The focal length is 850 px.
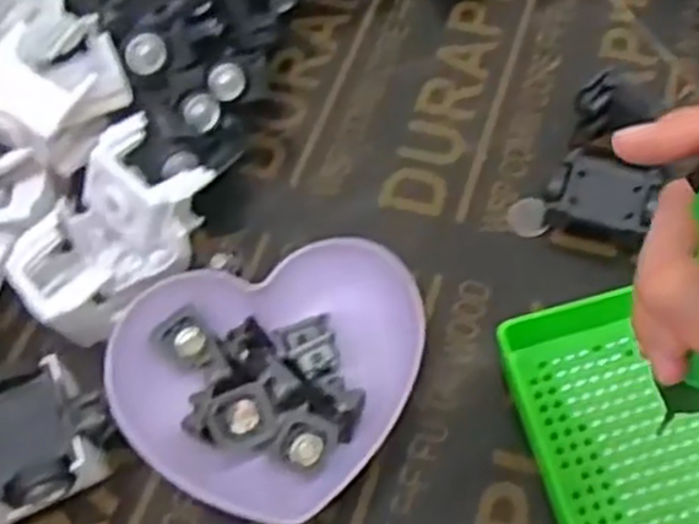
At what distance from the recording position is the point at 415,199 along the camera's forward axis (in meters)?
0.470

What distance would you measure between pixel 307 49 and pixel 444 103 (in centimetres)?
10.6

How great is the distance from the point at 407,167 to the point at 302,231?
7.0cm

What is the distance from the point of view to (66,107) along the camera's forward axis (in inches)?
16.60

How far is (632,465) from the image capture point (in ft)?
1.203

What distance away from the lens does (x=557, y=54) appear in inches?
20.04

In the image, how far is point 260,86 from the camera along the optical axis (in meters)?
0.484

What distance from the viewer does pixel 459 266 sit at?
0.446 meters

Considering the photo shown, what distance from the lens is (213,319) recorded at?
42.2 cm

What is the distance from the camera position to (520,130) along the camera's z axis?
0.486 metres

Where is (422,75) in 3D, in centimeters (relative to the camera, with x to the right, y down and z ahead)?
(4.6, -11.4, 51.6)

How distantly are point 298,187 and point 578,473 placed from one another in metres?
0.222

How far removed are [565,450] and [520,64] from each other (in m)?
0.248

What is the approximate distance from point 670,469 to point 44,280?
316 mm

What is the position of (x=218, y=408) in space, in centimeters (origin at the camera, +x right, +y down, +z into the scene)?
(-5.8, 6.6, 39.6)

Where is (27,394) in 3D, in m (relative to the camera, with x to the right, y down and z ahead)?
(-0.141, 0.059, 0.399)

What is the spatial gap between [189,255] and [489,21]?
9.68 inches

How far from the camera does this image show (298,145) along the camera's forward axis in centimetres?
50.3
